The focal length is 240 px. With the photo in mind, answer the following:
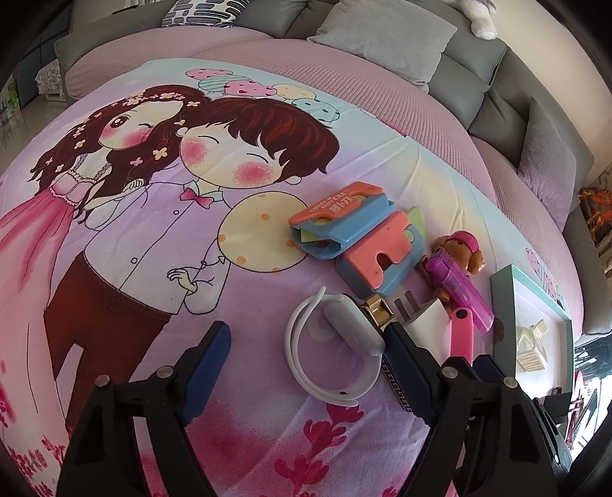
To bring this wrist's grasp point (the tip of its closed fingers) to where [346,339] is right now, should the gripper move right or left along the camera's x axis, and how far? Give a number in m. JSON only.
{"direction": "right", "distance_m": 0.023}

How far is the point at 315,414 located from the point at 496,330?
18.7cm

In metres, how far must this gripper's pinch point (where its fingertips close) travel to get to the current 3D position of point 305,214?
0.065

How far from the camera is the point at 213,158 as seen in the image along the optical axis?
0.159m

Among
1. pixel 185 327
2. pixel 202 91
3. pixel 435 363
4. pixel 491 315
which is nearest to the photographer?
pixel 435 363

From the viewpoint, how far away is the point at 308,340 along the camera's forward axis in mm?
126

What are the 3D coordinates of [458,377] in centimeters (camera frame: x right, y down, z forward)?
(5.5, 4.1, 6.4)

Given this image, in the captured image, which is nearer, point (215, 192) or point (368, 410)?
point (368, 410)

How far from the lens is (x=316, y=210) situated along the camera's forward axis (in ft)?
0.465

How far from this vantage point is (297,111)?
0.704ft

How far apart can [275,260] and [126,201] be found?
0.117m

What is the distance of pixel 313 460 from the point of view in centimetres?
9.4

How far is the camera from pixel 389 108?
0.326 m

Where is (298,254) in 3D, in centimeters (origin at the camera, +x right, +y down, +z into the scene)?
(-0.4, -0.6, 14.9)

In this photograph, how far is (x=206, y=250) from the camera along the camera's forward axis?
13.2 centimetres

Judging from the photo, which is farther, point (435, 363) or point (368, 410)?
point (368, 410)

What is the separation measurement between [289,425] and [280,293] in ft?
0.246

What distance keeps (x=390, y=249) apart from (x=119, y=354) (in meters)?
0.175

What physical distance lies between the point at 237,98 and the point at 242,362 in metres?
0.248

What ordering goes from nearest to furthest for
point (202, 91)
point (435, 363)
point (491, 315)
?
1. point (435, 363)
2. point (491, 315)
3. point (202, 91)

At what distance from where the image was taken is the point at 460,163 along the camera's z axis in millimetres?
331

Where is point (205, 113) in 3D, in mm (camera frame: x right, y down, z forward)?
(-95, -142, 175)

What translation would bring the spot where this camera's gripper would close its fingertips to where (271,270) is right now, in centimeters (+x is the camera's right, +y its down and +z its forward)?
(-2.0, -3.1, 0.8)

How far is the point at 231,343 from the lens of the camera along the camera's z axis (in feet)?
0.365

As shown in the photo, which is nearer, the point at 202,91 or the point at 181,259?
the point at 181,259

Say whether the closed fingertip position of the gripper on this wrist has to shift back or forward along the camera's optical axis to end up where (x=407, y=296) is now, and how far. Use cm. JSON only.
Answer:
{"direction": "forward", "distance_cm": 2.4}

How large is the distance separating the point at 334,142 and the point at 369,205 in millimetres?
102
